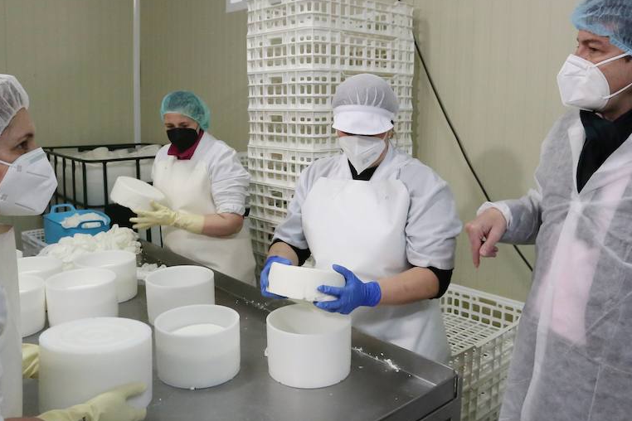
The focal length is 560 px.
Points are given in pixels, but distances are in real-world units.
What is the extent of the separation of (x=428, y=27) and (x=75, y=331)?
1.95m

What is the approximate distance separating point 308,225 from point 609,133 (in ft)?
2.62

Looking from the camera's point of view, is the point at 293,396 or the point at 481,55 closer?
the point at 293,396

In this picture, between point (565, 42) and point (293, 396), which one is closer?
point (293, 396)

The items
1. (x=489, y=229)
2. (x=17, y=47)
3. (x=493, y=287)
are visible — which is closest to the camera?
(x=489, y=229)

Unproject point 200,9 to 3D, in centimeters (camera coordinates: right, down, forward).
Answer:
(-76, -132, 357)

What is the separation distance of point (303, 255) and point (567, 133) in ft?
2.81

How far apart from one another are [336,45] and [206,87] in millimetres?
1694

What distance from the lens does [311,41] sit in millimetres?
2070

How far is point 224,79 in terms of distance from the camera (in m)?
3.45

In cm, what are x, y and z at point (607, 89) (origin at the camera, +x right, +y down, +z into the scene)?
(61, -25, 116)

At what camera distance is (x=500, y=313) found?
88.7 inches

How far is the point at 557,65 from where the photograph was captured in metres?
2.05

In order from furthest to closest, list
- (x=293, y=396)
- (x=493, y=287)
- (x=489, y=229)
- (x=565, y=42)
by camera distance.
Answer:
(x=493, y=287) > (x=565, y=42) > (x=489, y=229) > (x=293, y=396)

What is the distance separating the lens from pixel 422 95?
2.50 metres

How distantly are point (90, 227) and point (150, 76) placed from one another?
2.11 m

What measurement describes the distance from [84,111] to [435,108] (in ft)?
8.98

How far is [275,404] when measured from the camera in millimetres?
1074

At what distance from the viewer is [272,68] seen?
2.26m

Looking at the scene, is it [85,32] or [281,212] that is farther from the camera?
[85,32]

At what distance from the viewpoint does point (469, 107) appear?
2.33 m

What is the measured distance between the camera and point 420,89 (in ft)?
8.24

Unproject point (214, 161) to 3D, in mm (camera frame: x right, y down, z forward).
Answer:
(-422, -208, 2303)
